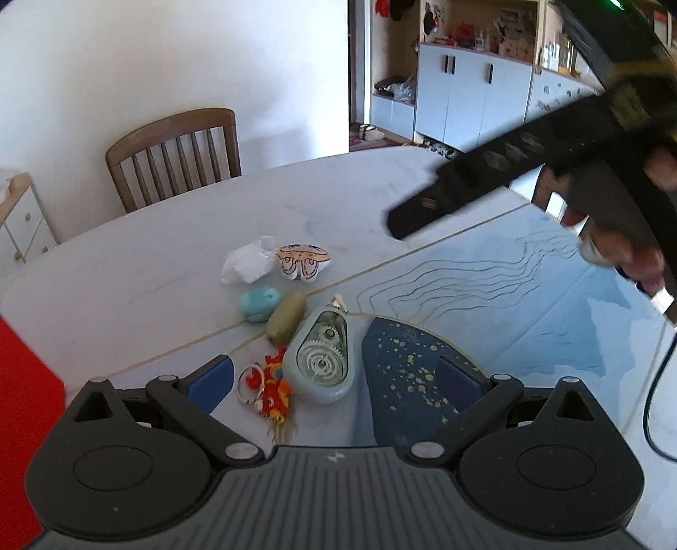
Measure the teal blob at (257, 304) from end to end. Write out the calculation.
Actual span ≈ 3.6 cm
Opposite edges: (246, 321), (269, 287)
Span in pixels = √((269 − 246)² + (321 − 287)²) = 41 px
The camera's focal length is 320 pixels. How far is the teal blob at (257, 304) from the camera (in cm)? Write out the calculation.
Depth = focal length × actual span / span in pixels = 320 × 3.6 / 41 = 28.1 cm
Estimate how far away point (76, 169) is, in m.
0.762
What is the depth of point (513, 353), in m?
0.240
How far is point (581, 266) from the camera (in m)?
0.321
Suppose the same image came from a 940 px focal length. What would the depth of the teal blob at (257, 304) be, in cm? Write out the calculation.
Depth = focal length × actual span / span in pixels = 940 × 3.6 / 41 = 82.5 cm
